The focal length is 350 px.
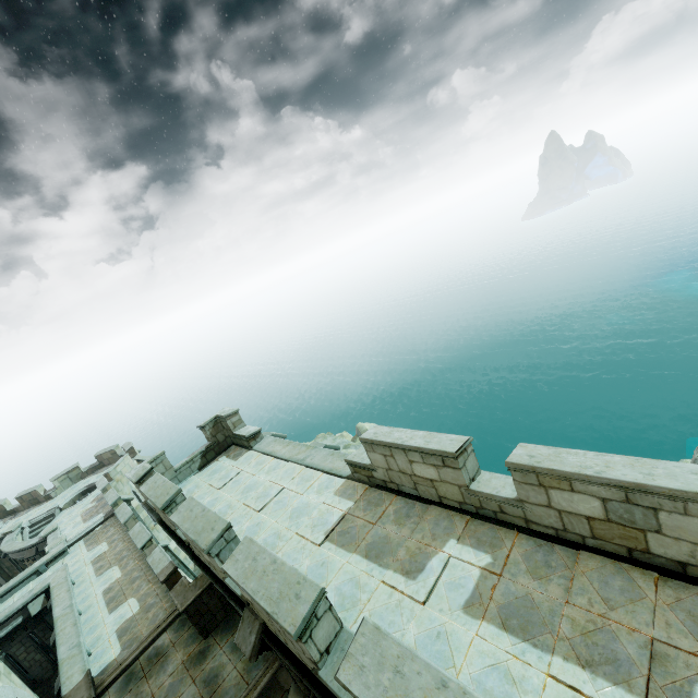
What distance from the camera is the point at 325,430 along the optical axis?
71875 millimetres

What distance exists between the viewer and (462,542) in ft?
19.7

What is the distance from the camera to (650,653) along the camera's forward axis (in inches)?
152

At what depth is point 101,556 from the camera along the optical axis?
19.6 meters

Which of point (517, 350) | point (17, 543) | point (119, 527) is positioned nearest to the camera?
point (119, 527)

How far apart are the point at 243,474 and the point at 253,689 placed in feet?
18.6

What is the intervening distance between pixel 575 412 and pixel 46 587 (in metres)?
62.0

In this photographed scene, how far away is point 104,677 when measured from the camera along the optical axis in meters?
11.9

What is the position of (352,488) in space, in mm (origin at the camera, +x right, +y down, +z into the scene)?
(93, 3380, 8484)

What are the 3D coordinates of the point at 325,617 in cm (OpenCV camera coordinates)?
(-32, 362, 470)

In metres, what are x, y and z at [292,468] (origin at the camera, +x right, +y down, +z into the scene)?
(-1.67, 3.56, 10.41)

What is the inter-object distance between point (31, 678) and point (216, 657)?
1574 cm

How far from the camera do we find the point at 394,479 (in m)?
7.62

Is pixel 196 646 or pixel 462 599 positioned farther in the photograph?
pixel 196 646

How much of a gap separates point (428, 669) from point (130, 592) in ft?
59.9

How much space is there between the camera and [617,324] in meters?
59.8

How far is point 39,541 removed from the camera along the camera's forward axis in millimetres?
23750

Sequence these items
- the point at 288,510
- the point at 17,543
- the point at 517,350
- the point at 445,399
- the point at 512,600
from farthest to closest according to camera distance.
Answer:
1. the point at 517,350
2. the point at 445,399
3. the point at 17,543
4. the point at 288,510
5. the point at 512,600

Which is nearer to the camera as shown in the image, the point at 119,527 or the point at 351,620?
the point at 351,620

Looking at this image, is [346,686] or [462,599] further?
[462,599]

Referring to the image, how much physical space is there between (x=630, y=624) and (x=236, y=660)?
11334mm

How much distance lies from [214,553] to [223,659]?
7.32 m

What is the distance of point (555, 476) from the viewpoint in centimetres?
492
